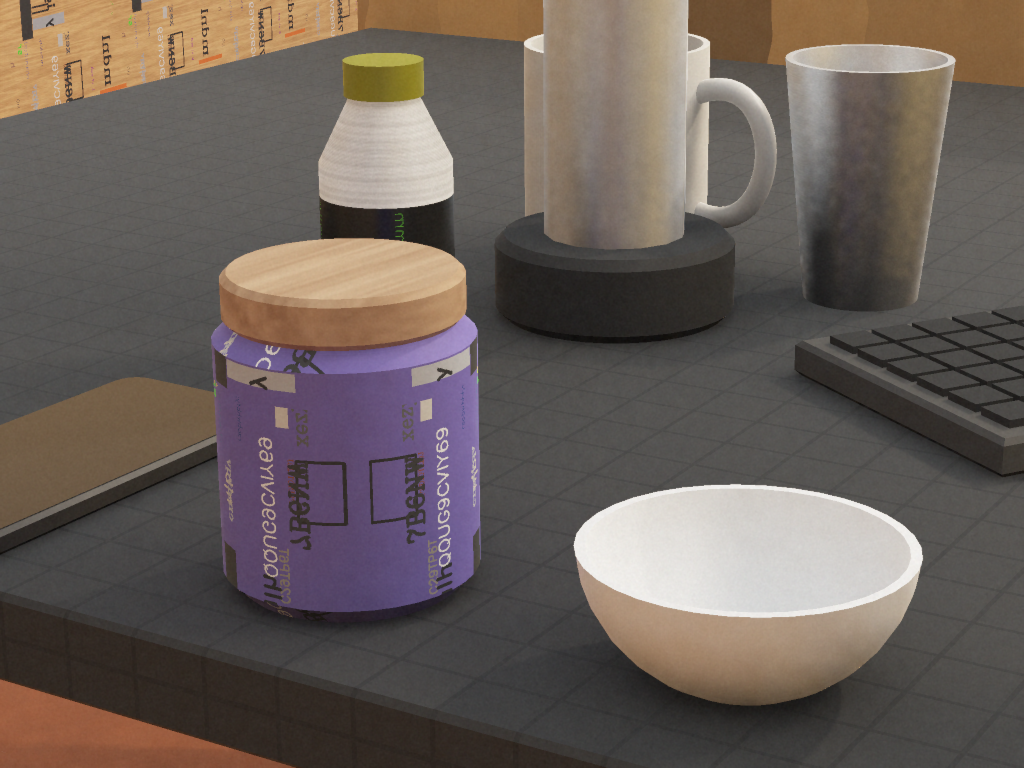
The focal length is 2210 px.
[request] From where this photo was taken, how far away is the jar at (347, 428)? No need to be exact.
[reply] ~62 centimetres
[request] Distance of the surface at (678, 479) from the lens? No need to be exact.
[reply] ~75 centimetres
[request] The cup at (865, 168) closer than the bowl at (747, 573)? (yes/no)
[reply] no
[request] What's the depth of the surface at (442, 348) in this frame? No need to be exact.
[reply] ~63 centimetres
